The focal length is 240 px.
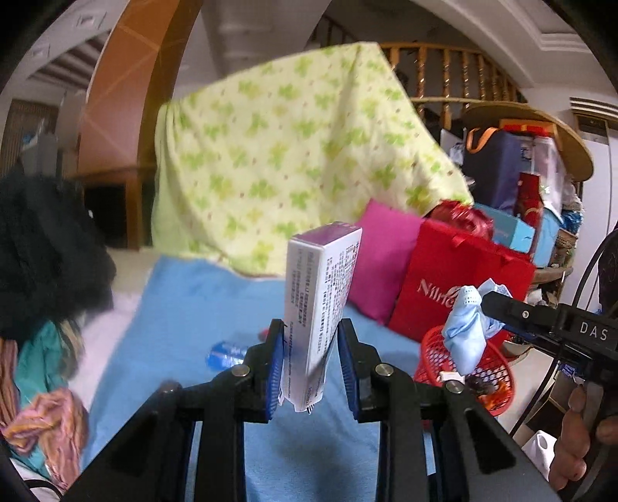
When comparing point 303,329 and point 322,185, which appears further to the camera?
point 322,185

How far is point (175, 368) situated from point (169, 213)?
2.837 ft

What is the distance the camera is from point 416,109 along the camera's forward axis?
4.114ft

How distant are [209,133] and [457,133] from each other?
5.584 feet

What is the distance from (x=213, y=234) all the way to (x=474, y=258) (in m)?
0.961

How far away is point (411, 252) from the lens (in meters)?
0.661

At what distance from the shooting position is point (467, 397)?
0.061 metres

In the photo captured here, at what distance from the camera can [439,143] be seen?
131.5 cm

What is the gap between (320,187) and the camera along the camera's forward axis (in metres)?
1.164

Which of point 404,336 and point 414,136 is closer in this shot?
point 404,336

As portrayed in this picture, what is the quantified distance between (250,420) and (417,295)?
23.69 inches

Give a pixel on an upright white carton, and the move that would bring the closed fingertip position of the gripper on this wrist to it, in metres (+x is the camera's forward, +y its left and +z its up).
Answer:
(321,301), offset (-0.030, -0.006, 0.019)

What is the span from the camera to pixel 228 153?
39.94 inches

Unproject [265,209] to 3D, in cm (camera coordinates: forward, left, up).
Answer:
(112.0, 21.2, 27.1)

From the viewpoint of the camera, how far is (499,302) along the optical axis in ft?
0.422

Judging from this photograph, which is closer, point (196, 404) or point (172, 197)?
point (196, 404)

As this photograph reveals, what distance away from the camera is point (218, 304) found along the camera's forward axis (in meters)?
0.706

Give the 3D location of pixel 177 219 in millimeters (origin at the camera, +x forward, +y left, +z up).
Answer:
(1041, 655, 233)
